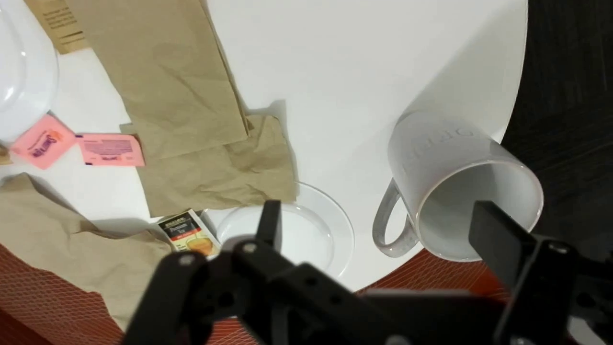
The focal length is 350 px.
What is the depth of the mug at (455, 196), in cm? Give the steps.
True size ≈ 9.6 cm
Edge pixels: (429, 251), (485, 134)
Apparent size = √((485 − 429)² + (251 − 134)²) = 130 px
Depth = focal length × true size ÷ apparent size = 350 × 9.6 ÷ 130 = 25.8 cm
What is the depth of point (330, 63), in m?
0.307
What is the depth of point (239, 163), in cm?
34.6
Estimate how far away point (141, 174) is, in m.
0.360
